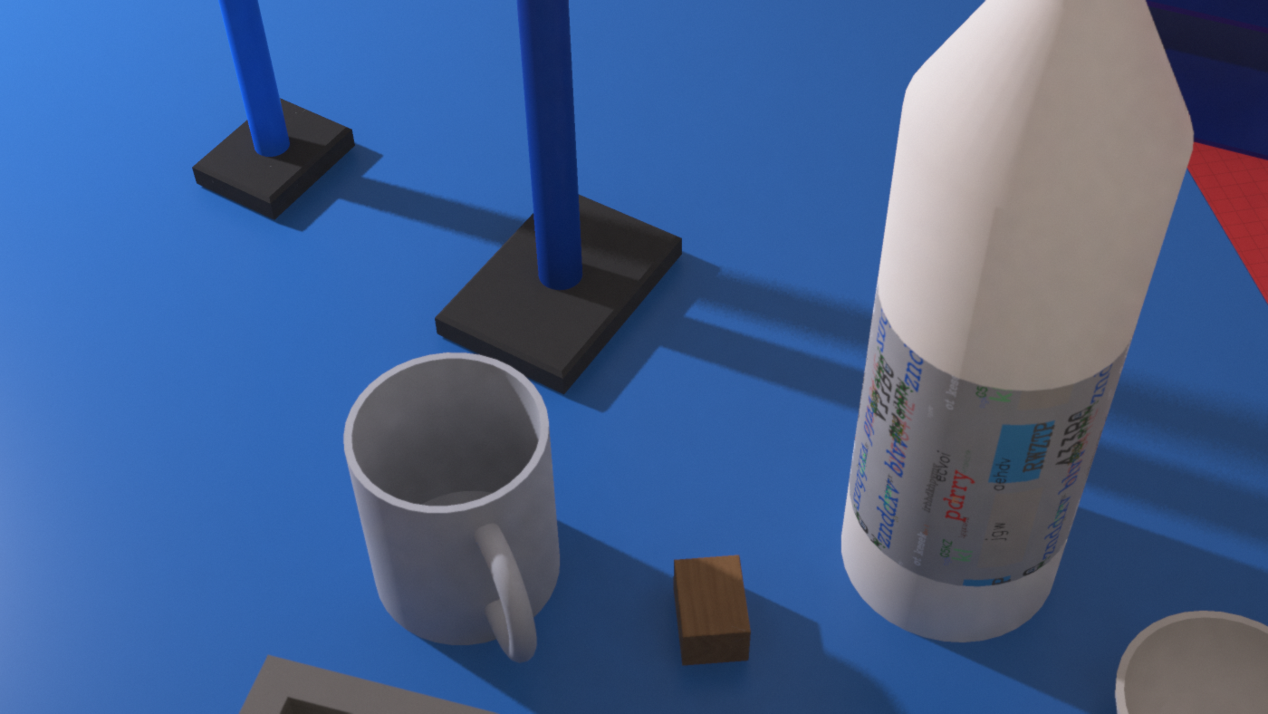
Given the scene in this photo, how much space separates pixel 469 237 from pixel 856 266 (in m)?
0.188

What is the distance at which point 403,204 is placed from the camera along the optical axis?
2.704 ft

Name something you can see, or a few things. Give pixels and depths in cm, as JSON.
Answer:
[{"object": "mug", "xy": [451, 458], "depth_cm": 68.4}]

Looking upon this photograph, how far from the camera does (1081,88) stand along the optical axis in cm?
46.6

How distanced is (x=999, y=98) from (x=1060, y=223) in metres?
0.041

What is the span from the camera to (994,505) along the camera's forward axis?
58.6 cm

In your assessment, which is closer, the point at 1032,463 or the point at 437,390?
the point at 1032,463

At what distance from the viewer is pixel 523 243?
784 mm

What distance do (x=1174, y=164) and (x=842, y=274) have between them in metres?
0.307

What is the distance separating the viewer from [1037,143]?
47.4 cm

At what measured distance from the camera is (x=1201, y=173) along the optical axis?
1895 millimetres

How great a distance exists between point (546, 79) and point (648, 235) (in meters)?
0.135

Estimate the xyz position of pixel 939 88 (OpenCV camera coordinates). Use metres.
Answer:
(0.091, -0.080, 0.495)

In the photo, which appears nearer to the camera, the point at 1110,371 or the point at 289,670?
the point at 289,670

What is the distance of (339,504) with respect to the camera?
0.703 m

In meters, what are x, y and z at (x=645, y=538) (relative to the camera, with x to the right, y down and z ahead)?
(0.005, 0.076, 0.690)

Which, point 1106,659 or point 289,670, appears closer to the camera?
point 289,670

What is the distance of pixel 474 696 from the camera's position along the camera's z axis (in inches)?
25.28
